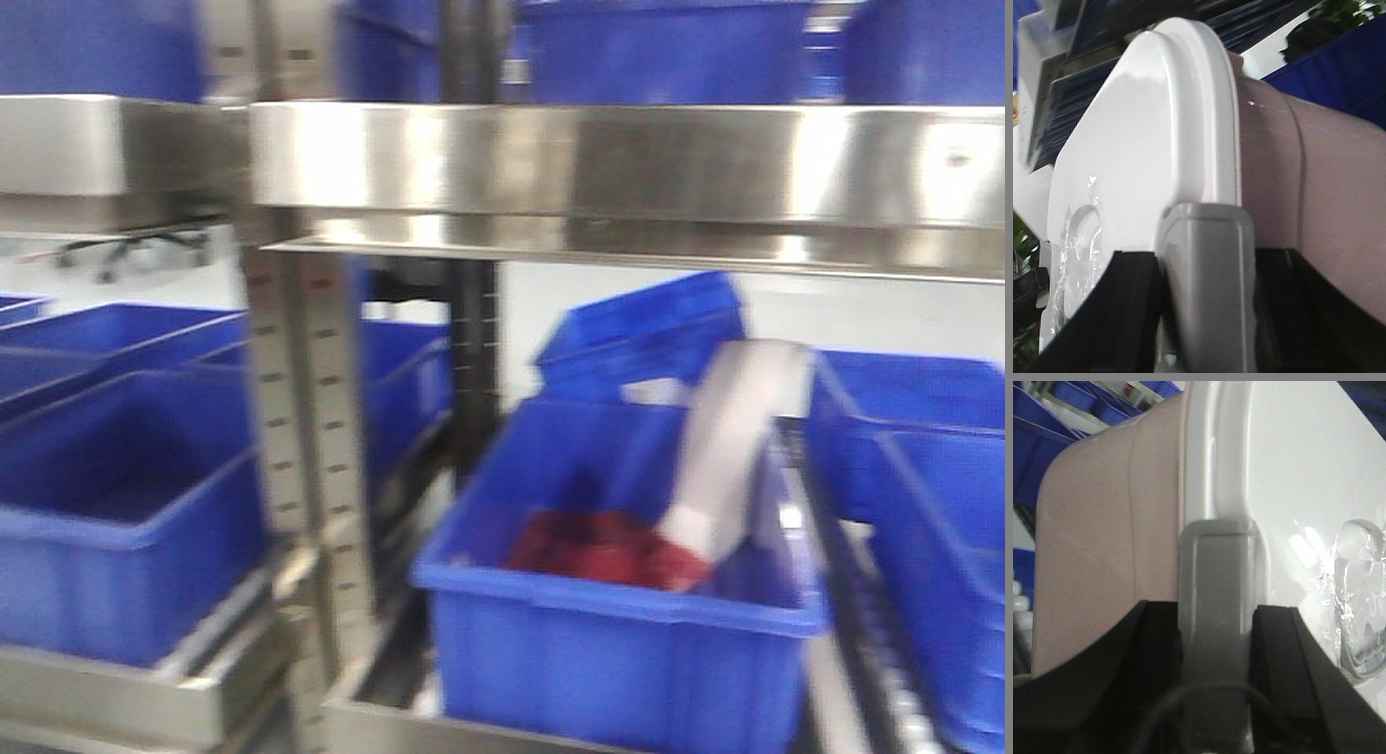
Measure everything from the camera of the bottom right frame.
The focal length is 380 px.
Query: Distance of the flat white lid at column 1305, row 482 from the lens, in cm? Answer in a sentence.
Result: The camera sees the flat white lid at column 1305, row 482 at a depth of 15.1 centimeters.
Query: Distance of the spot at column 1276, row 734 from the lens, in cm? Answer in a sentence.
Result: The camera sees the spot at column 1276, row 734 at a depth of 7.4 centimeters.
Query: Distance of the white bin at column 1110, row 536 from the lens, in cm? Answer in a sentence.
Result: The camera sees the white bin at column 1110, row 536 at a depth of 16.0 centimeters.
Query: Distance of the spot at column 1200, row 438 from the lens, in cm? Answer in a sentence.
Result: The camera sees the spot at column 1200, row 438 at a depth of 10.4 centimeters.
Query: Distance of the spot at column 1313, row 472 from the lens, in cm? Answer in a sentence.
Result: The camera sees the spot at column 1313, row 472 at a depth of 15.5 centimeters.
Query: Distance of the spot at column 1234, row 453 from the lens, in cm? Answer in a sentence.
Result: The camera sees the spot at column 1234, row 453 at a depth of 10.4 centimeters.
